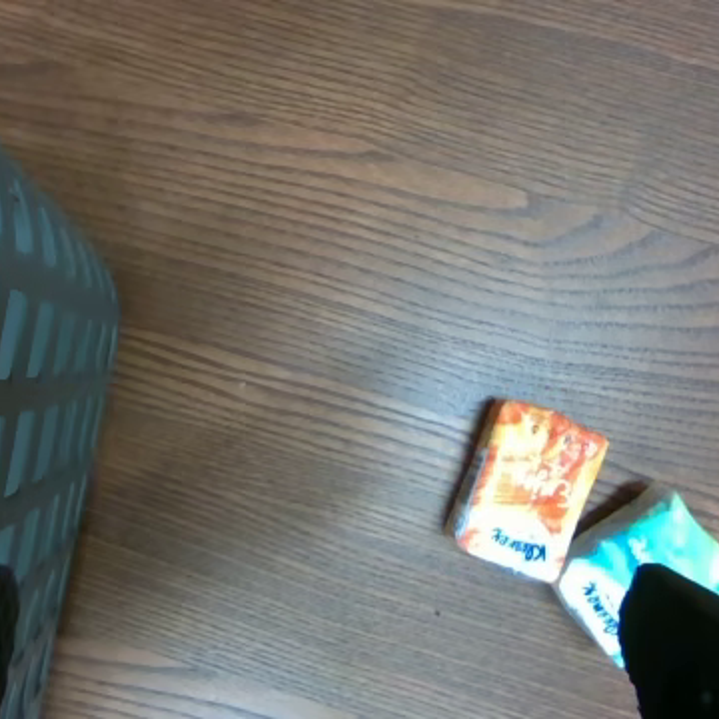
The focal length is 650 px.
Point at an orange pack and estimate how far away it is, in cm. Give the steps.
Pixel: (538, 456)
Edge pixels: (497, 562), (556, 411)
Span in the image = √((556 − 497)² + (562 − 411)²) = 162 px
Actual span ≈ 7.7 cm
Distance from the camera = focal length × actual span / span in the image = 650 × 7.7 / 162 = 30.9 cm
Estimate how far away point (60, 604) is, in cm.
32.0
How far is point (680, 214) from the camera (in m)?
0.334
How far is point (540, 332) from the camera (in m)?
0.335
